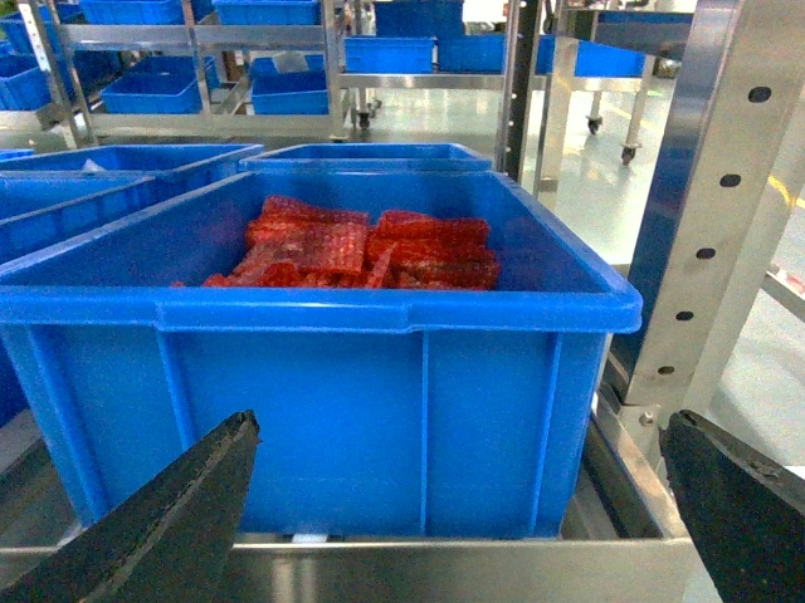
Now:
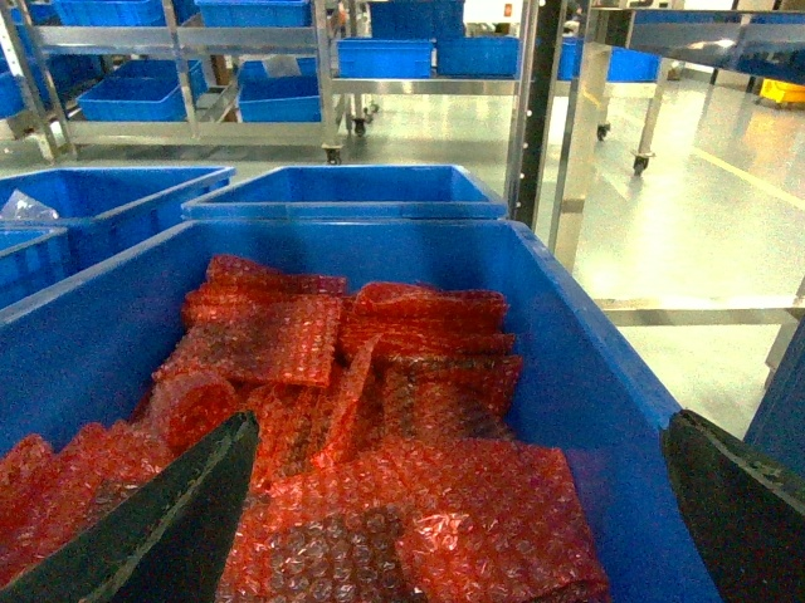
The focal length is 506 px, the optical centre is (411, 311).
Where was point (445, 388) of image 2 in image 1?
[443, 284]
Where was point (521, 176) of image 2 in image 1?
[507, 148]
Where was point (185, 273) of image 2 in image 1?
[244, 210]
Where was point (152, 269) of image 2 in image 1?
[229, 199]
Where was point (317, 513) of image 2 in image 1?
hidden
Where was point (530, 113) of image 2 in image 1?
[514, 95]
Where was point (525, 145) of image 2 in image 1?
[510, 121]
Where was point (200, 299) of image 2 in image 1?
[260, 226]
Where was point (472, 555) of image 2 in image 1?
hidden
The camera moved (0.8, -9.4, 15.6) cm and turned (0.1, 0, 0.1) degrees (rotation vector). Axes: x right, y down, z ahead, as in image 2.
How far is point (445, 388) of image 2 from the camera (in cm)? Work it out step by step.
Same point in image 1: (443, 284)
Lens distortion: small
Corrected for the turn = (443, 284) rotated by (-0.1, 0, -0.1) degrees = (443, 285)
Shift in y = 285 − 388 = -103 px
Pixels from centre = 285 − 311 = -26 px
Depth = (focal length × move down − pixels from centre × move ahead) ÷ shift = (506 × (-9.4) − (-26) × 15.6) ÷ (-103) = (-4756.4 − (-405.6)) ÷ (-103) = -4350.8 ÷ (-103) = 42.2 cm
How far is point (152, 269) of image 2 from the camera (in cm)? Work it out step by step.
Same point in image 1: (229, 199)
Lens distortion: small
Corrected for the turn = (229, 199) rotated by (-0.1, 0, -0.1) degrees = (229, 200)
Shift in x = 229 − 152 = 77 px
Pixels from centre = 229 − 411 = -182 px
Depth = (focal length × move right − pixels from centre × move ahead) ÷ shift = (506 × 0.8 − (-182) × 15.6) ÷ 77 = (404.8 − (-2839.2)) ÷ 77 = 3244 ÷ 77 = 42.1 cm
